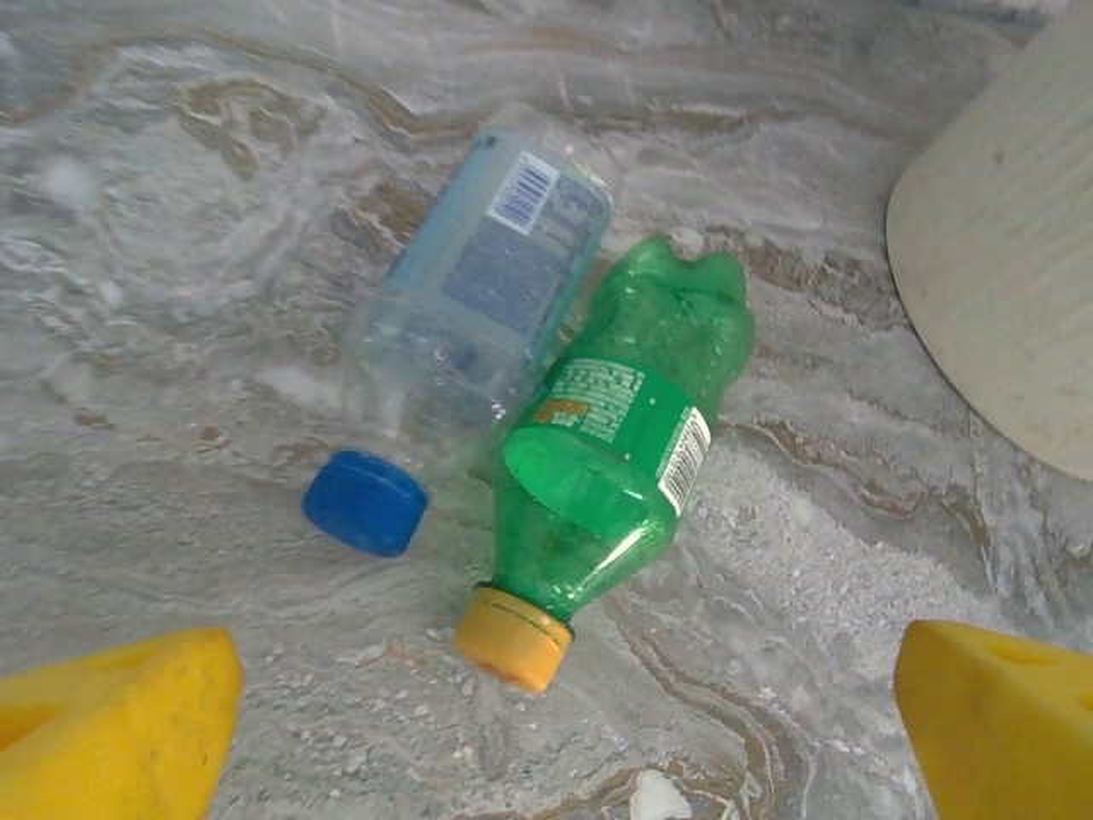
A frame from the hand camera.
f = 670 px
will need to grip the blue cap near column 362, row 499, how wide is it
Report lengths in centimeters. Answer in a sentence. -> A gripper closing on the blue cap near column 362, row 499 needs an opening of about 3.0 cm.
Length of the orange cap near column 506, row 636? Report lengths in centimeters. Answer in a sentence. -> Measured end to end, the orange cap near column 506, row 636 is approximately 2.9 cm.
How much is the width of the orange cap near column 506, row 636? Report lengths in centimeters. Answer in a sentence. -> The estimated width of the orange cap near column 506, row 636 is 2.0 cm.
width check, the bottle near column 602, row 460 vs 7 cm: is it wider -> No
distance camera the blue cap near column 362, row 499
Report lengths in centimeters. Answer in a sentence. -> The blue cap near column 362, row 499 lies at roughly 17.9 cm from the camera.
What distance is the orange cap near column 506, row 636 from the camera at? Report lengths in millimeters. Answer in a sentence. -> Seen from the camera, the orange cap near column 506, row 636 lies at a depth of 177 mm.
